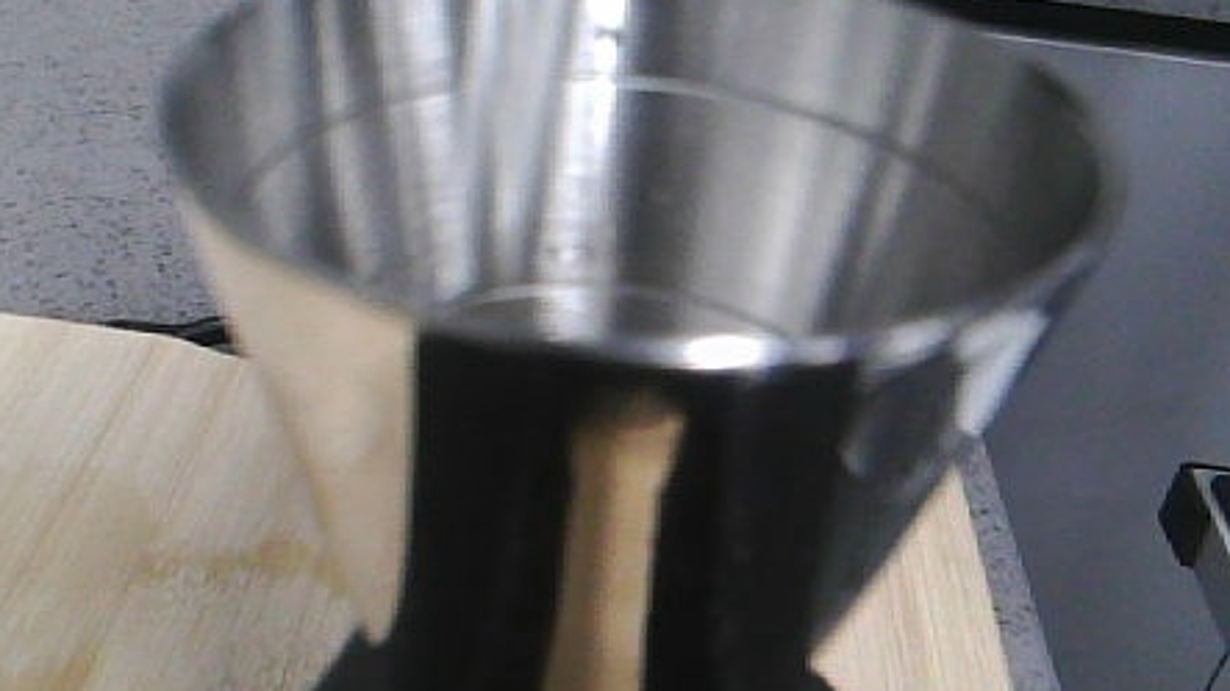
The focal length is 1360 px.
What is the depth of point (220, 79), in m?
0.090
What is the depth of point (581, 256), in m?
0.121
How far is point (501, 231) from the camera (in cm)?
11.7
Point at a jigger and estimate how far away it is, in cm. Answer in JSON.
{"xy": [631, 348], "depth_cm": 5.5}
